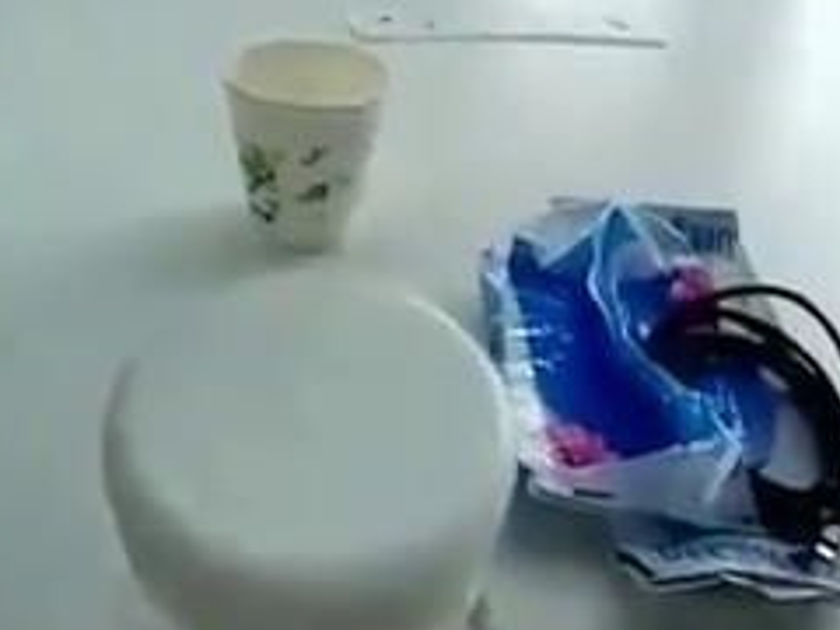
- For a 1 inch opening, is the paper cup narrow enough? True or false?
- False.
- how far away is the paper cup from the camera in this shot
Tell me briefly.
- Maybe 11.8 inches.
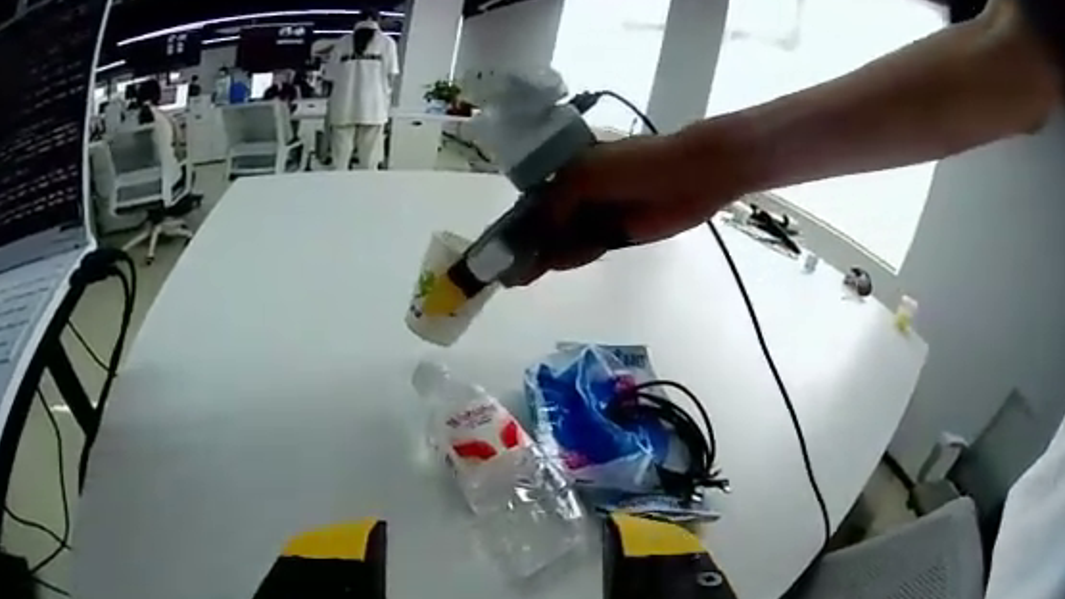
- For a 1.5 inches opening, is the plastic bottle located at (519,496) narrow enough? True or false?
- False.
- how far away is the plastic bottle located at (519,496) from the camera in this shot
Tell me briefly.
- Maybe 9.4 inches.
